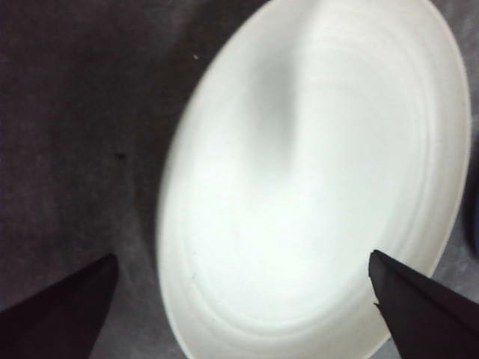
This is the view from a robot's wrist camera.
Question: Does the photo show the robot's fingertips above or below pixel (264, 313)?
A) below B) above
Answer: B)

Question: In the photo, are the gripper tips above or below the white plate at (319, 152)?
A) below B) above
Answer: A)

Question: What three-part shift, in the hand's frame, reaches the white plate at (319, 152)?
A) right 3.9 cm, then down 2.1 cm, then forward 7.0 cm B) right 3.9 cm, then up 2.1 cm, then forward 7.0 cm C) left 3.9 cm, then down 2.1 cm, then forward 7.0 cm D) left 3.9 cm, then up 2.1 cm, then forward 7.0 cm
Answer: B)

